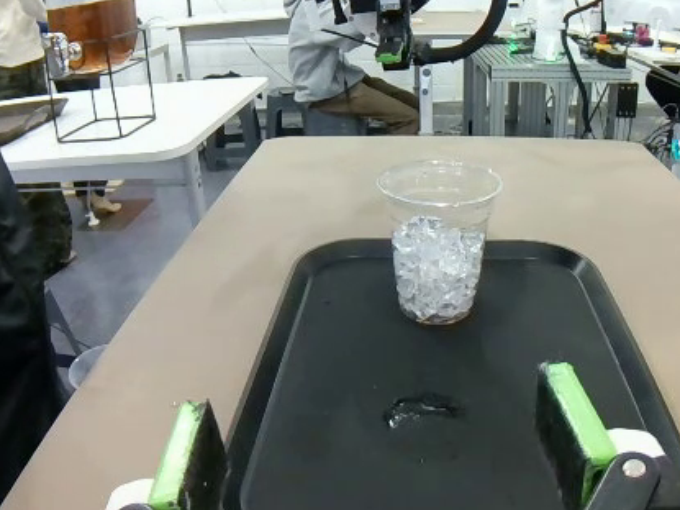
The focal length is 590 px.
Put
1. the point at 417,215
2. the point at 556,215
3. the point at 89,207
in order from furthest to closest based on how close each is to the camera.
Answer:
the point at 89,207 → the point at 556,215 → the point at 417,215

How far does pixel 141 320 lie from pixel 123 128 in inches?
24.36

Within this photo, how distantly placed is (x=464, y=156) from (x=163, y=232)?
215.3cm

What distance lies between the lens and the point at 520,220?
61.2cm

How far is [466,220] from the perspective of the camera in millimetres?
391

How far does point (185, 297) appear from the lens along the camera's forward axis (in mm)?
512

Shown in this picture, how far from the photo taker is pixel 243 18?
317.3 cm

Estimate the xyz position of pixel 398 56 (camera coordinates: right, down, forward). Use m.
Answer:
(0.057, -0.192, 0.553)

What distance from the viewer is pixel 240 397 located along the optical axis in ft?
1.290

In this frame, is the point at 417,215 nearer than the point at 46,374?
Yes

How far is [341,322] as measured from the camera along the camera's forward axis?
464 mm

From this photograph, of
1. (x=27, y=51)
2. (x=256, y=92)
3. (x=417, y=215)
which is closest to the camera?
(x=417, y=215)

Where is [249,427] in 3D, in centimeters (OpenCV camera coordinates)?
(-5.6, 10.7, 35.5)

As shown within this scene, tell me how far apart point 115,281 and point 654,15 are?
2.538 metres

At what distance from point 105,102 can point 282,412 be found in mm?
1025

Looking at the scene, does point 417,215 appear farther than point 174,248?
No

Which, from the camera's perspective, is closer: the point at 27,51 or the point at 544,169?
the point at 544,169

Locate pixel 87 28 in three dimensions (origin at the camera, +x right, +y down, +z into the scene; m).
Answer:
(-0.418, -0.364, 0.865)

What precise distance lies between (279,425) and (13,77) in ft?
7.428

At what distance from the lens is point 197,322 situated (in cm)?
47.4

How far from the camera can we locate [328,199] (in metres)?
0.689

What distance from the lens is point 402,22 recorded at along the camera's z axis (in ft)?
1.837

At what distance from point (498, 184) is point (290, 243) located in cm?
24.3
